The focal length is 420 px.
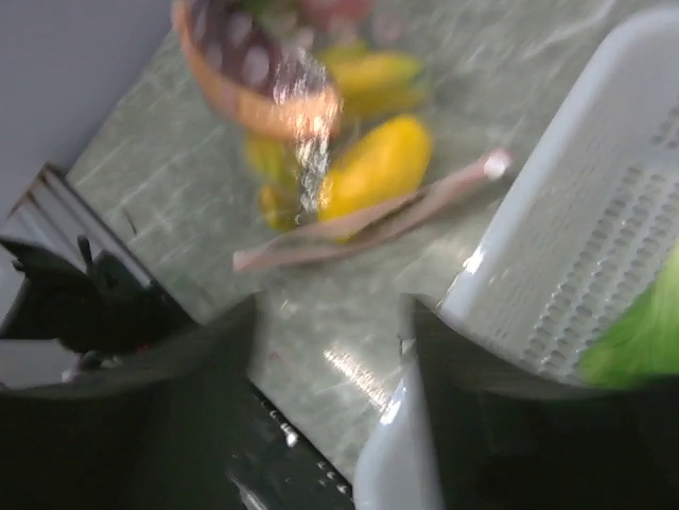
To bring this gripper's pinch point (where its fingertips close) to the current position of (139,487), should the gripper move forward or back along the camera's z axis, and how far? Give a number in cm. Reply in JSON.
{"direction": "back", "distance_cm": 8.1}

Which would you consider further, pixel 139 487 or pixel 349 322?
pixel 349 322

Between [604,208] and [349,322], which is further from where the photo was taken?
[349,322]

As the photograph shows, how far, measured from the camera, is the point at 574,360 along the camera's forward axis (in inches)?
11.54

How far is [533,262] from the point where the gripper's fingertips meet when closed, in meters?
0.17

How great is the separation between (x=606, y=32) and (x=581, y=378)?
28.5cm

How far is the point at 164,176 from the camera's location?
0.49 meters

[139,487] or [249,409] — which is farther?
[249,409]

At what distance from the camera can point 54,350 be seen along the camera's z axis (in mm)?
486

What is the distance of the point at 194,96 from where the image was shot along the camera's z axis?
0.51 meters

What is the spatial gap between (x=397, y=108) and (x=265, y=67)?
0.375 ft

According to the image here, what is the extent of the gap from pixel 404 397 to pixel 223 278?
255 millimetres

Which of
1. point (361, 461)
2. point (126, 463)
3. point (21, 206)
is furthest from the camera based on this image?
point (21, 206)

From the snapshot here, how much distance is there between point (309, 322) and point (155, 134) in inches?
12.76

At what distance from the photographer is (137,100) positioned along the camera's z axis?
547 mm

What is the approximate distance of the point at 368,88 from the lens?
338 mm

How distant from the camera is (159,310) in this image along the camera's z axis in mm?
439

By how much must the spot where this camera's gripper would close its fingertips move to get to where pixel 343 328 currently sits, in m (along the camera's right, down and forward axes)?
(0.002, 0.048, 0.217)

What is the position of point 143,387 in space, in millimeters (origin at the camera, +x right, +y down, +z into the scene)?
(-34, 22, 68)

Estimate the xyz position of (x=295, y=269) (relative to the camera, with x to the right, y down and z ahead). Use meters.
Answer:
(-0.049, 0.016, 0.397)

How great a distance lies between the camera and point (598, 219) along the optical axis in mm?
313

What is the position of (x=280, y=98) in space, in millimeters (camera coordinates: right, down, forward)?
(-52, -121, 327)

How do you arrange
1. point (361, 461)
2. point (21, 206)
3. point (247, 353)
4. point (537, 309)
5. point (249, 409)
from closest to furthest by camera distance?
1. point (247, 353)
2. point (361, 461)
3. point (537, 309)
4. point (249, 409)
5. point (21, 206)

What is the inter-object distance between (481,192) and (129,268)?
0.39 meters

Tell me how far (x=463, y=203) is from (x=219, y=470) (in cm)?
30.0

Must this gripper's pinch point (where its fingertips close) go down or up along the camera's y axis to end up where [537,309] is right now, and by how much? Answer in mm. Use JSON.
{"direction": "down", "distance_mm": 24}

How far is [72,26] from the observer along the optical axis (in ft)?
1.67
